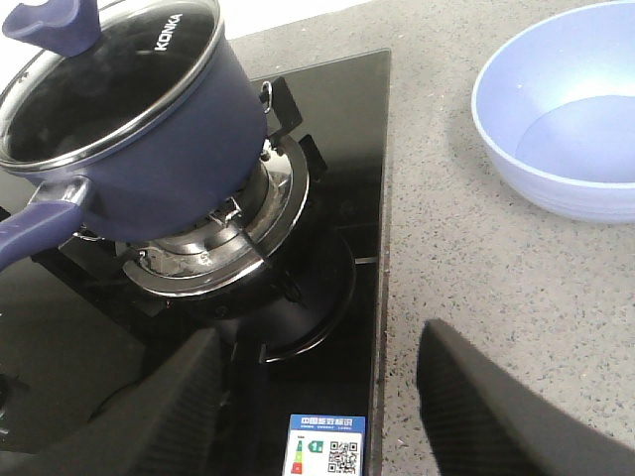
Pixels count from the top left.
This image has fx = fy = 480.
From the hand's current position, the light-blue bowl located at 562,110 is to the right.
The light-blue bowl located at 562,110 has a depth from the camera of 339 mm.
